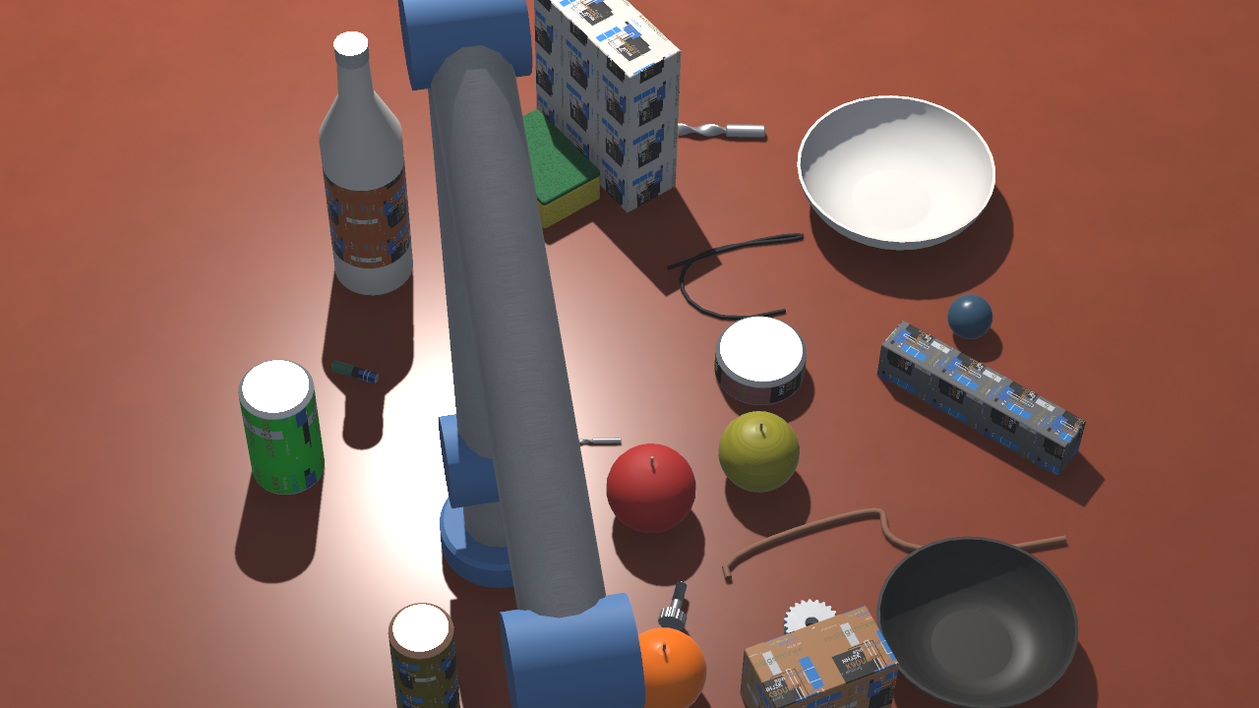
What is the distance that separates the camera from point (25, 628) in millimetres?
2182

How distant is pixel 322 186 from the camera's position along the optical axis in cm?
250.5

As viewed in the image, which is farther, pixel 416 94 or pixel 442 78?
pixel 416 94

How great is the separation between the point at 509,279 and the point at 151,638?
2.022 ft

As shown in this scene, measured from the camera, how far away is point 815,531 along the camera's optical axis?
225.5 cm

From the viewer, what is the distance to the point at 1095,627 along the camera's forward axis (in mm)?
2196

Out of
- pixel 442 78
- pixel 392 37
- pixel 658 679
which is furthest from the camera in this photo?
pixel 392 37

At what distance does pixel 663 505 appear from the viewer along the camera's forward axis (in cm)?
220.1

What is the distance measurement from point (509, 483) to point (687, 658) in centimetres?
42.7

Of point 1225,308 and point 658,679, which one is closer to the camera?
point 658,679

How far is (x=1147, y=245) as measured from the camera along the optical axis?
2.470 m

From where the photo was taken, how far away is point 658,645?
2100 mm

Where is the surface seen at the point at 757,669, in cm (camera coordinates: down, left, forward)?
(26.1, -10.6, 208.2)

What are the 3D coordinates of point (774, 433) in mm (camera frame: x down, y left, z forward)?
(71, -129, 2240)

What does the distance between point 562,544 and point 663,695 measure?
421mm

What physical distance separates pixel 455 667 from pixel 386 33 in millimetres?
829

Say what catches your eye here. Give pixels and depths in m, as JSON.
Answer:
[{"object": "box", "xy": [822, 667], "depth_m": 2.084}, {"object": "can", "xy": [760, 360], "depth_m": 2.330}]

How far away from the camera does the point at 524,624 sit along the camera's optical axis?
168.9 cm
